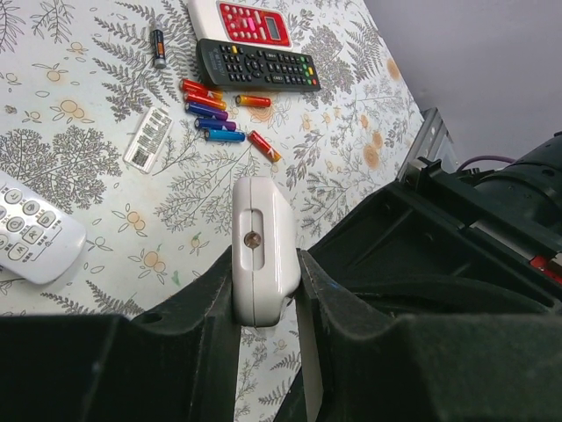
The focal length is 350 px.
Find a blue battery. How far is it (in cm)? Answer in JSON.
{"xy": [191, 107], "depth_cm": 32.0}
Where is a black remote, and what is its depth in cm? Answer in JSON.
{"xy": [233, 66], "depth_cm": 33.9}
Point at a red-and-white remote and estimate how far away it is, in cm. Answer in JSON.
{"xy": [221, 21], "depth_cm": 35.1}
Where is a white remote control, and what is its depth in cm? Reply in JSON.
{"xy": [41, 241], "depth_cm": 21.4}
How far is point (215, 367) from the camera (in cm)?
7.7
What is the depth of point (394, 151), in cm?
58.1
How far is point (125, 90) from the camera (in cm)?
28.9
